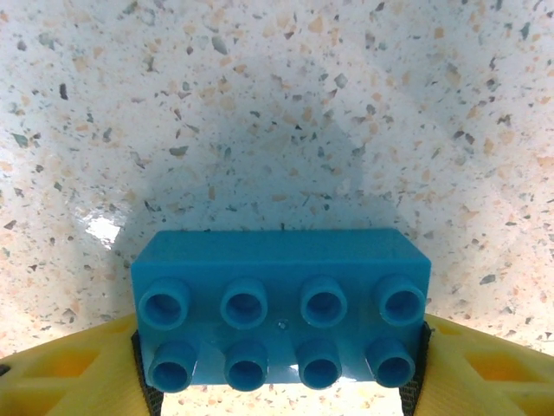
What is the longest dimension of the blue lego? Report lengths in inches.
2.4 inches.
How wide do my fingers need to spread to hold the blue lego? Report lengths in inches.
1.4 inches.
How far does the blue lego lie from the point of view of this shot? Report lengths in inches.
2.9 inches.
